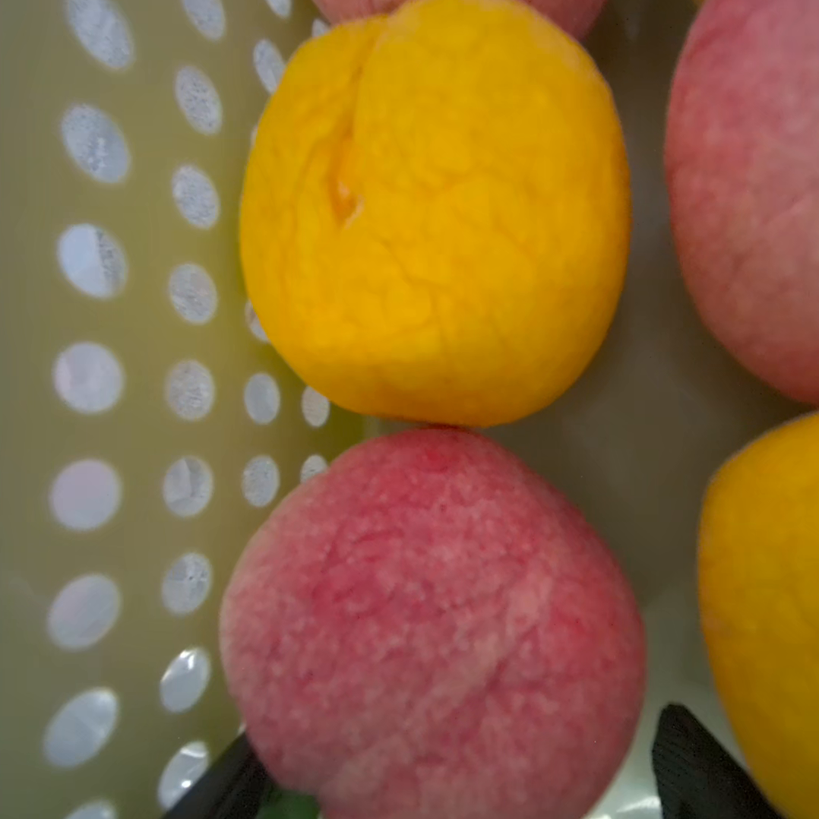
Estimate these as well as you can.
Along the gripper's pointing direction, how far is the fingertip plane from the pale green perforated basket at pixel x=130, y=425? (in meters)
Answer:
0.008 meters
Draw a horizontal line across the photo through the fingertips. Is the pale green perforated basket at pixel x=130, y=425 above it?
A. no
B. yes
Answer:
B.
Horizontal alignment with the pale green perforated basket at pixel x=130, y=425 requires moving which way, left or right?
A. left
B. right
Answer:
A.
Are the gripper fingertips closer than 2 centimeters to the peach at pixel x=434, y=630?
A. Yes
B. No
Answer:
B.
